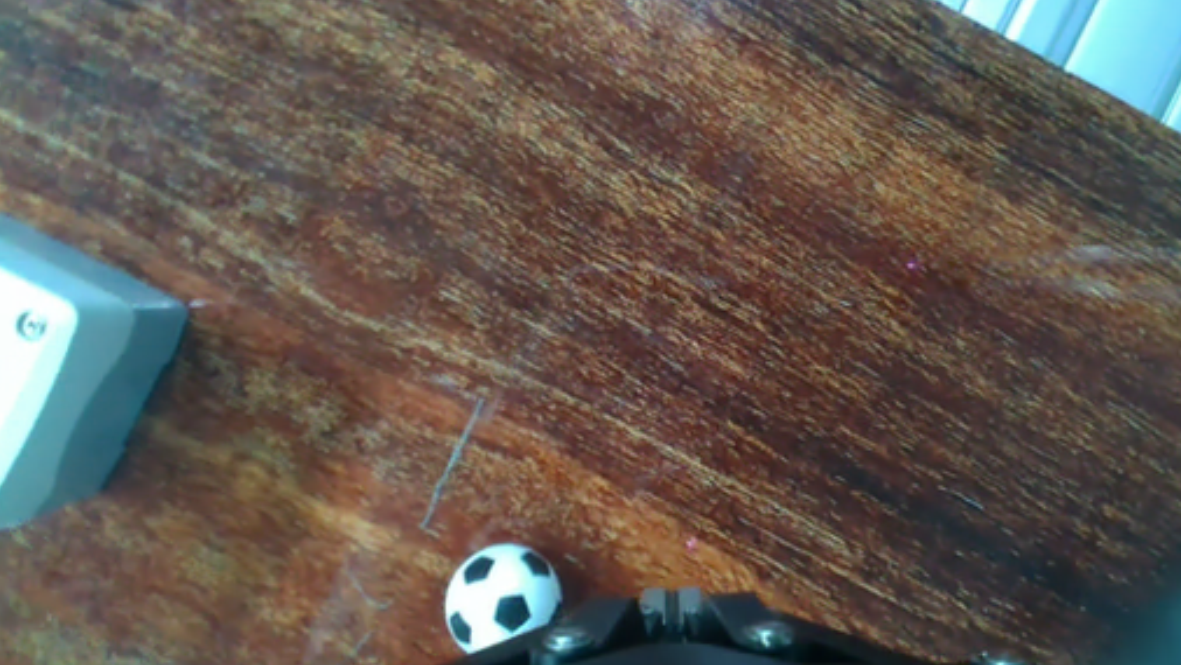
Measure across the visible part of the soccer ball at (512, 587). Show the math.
True span ~ 3.4 cm
Edges: (445, 613), (554, 571)
Apparent span = sqrt((554 - 445)**2 + (613 - 571)**2) = 117 px
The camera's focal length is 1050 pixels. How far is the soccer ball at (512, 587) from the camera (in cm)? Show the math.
Depth = focal length * true span / apparent span = 1050 * 3.4 / 117 = 30.5 cm
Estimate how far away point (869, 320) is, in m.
0.351
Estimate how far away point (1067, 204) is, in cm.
35.5
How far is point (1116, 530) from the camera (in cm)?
35.8
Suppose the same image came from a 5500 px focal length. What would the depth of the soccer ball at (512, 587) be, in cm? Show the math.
Depth = focal length * true span / apparent span = 5500 * 3.4 / 117 = 159.8 cm
